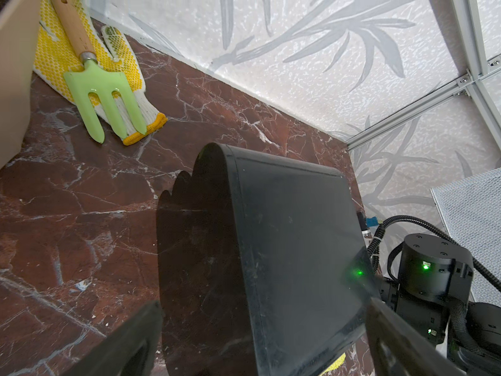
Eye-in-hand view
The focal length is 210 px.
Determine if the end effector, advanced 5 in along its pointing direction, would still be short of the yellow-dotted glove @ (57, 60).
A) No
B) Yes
B)
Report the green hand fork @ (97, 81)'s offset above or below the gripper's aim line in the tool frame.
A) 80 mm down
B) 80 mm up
B)
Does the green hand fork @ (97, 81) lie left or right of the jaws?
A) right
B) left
B)
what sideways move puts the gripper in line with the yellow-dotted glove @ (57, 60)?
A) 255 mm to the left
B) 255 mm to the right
A)
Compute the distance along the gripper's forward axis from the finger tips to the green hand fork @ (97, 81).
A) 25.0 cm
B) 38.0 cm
A)
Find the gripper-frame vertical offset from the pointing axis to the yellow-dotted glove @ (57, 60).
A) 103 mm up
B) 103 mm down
A)
